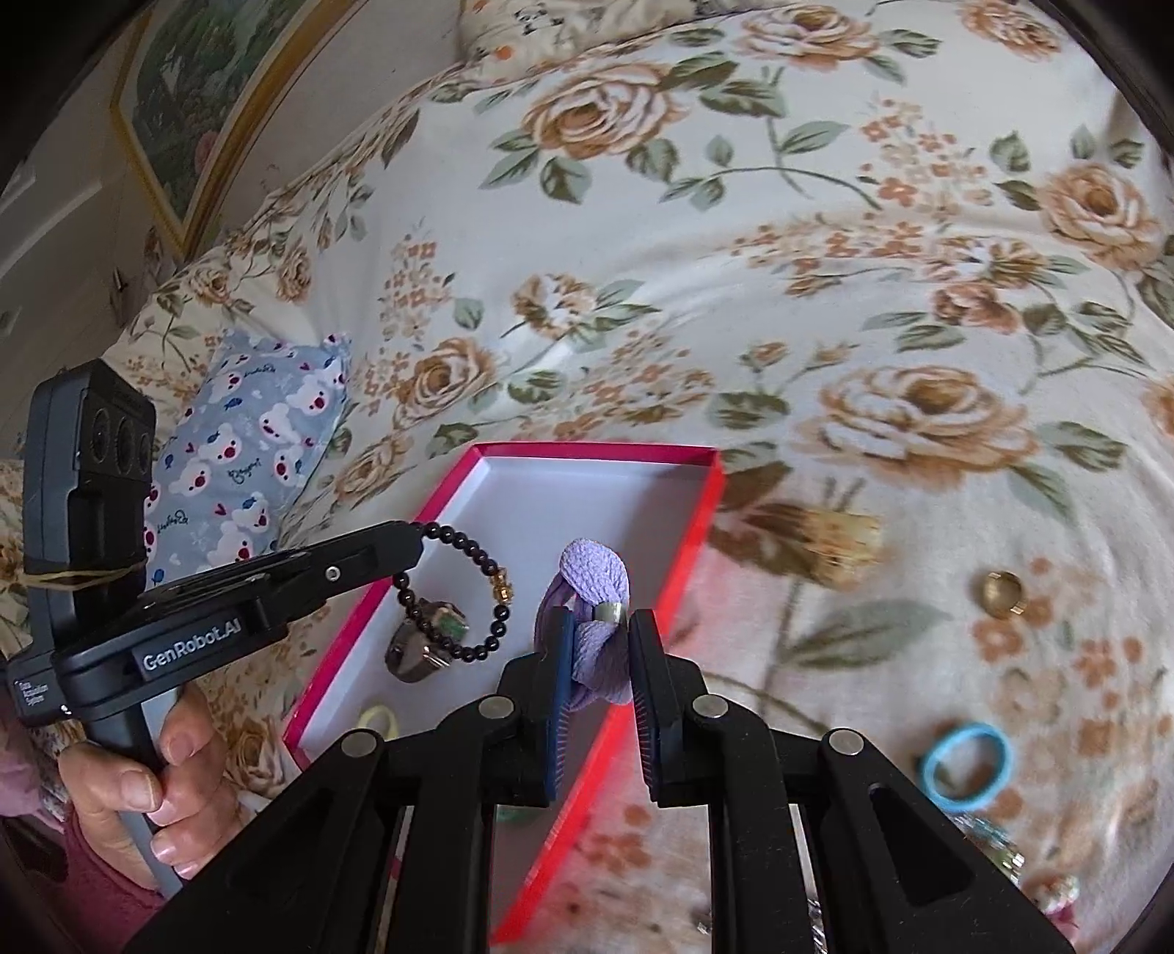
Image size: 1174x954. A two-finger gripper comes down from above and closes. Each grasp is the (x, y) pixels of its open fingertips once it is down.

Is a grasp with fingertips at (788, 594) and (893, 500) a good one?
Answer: Yes

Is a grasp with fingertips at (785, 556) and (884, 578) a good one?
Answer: No

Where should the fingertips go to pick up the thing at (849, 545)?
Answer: [[790, 543], [897, 536]]

